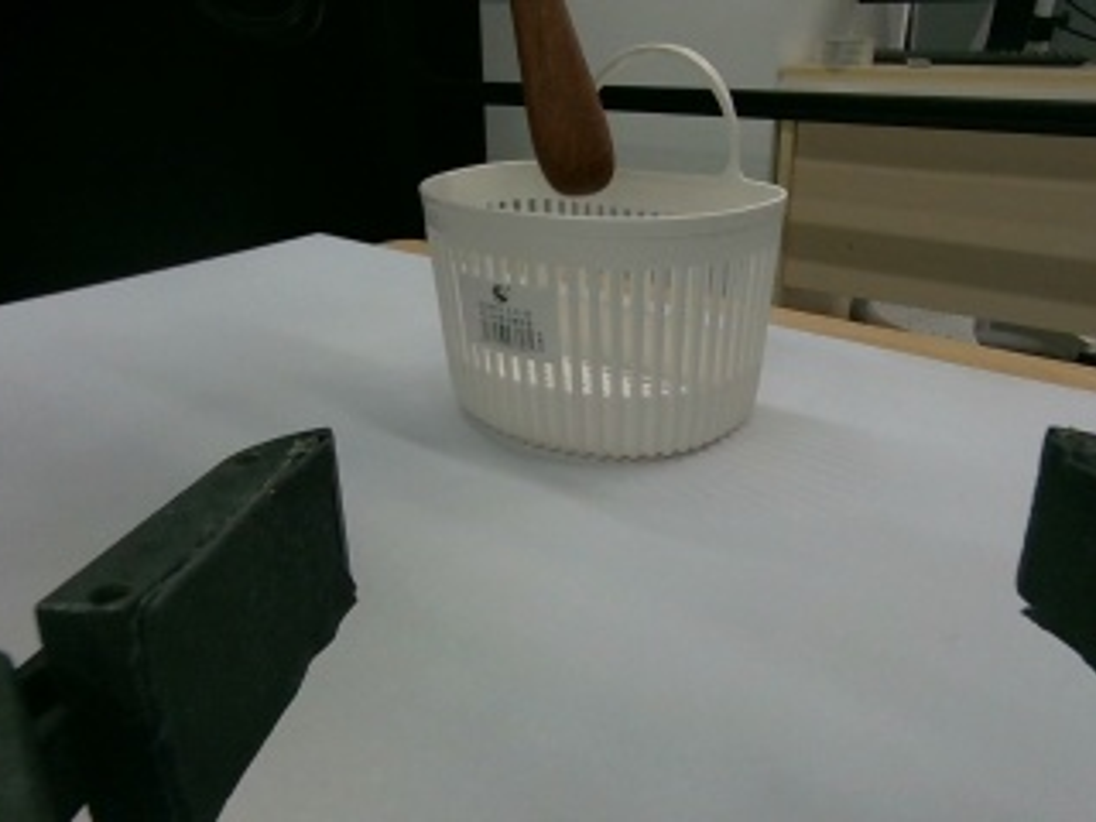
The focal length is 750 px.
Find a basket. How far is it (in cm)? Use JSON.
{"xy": [607, 285], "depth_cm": 27.6}
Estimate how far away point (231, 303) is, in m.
0.501
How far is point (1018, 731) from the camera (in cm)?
19.0
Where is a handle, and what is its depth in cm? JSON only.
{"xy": [566, 125], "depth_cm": 26.5}
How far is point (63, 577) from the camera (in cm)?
24.2
